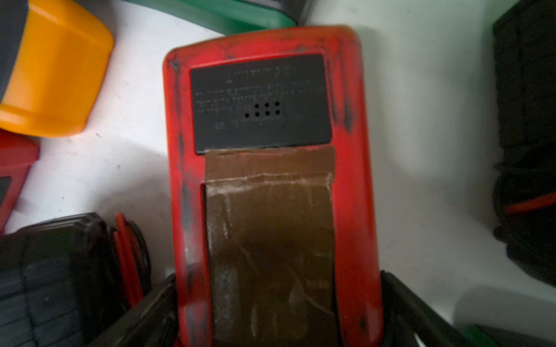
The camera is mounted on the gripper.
Q: What distance is the red multimeter at (261, 99) from the camera at (millimetres)? Digits only.
A: 74
Q: From this vantage point, how far off is point (127, 155) (millimetres)? Digits only.
A: 103
Q: From the viewpoint of this shot, is point (389, 72) under 60 mm away?
A: Nope.
Q: Tell me how far into the scene point (302, 53) sits, measured from the camera. I need it in millimetres. Digits only.
A: 73
